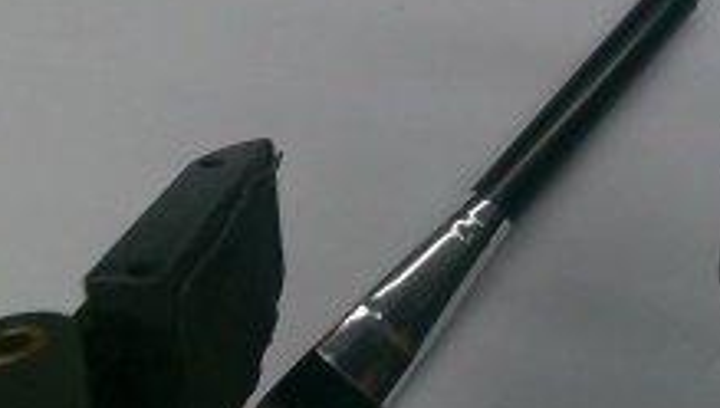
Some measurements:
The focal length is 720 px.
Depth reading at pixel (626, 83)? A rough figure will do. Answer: About 0.16m.
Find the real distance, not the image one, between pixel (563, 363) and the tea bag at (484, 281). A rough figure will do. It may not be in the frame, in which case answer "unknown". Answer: unknown
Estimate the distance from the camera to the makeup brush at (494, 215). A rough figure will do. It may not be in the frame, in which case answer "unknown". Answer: About 0.15m.
